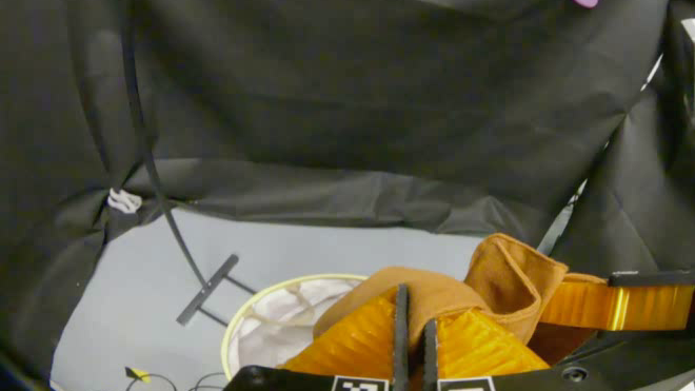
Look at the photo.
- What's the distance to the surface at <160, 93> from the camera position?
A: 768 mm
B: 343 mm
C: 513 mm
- A
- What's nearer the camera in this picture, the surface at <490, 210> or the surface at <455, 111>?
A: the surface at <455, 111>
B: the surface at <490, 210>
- A
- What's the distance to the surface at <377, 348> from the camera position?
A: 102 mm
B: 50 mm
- A
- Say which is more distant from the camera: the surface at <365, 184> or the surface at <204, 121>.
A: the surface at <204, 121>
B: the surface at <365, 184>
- B
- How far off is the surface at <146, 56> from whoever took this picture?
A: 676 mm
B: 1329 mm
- A
